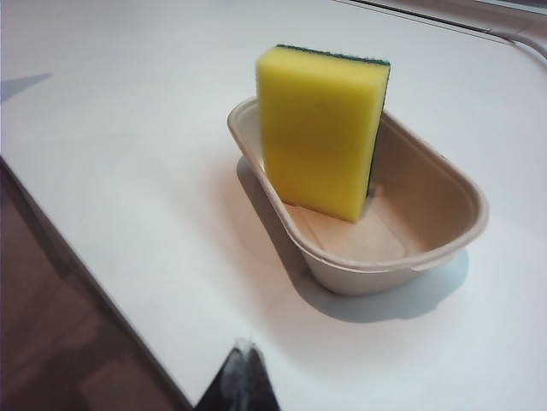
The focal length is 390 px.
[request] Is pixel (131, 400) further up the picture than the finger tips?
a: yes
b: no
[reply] b
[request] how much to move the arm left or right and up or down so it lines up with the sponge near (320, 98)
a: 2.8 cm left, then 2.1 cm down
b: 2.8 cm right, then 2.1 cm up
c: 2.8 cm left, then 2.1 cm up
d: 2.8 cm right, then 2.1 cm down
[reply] b
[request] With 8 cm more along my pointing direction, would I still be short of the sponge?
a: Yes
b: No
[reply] a
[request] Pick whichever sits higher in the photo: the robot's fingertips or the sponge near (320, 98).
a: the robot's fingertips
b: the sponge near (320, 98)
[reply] b
